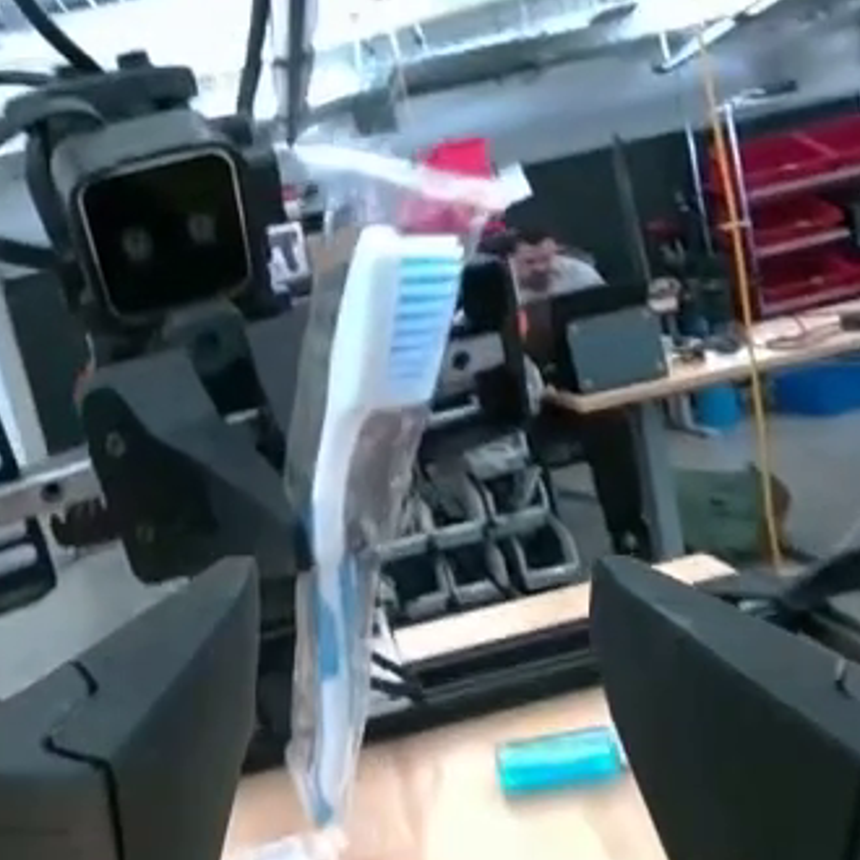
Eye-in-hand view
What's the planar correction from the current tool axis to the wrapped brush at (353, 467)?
Left by 0.9 cm, up by 0.1 cm
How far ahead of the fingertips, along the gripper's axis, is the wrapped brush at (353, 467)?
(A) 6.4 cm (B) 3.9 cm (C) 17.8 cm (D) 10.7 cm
(B) 3.9 cm
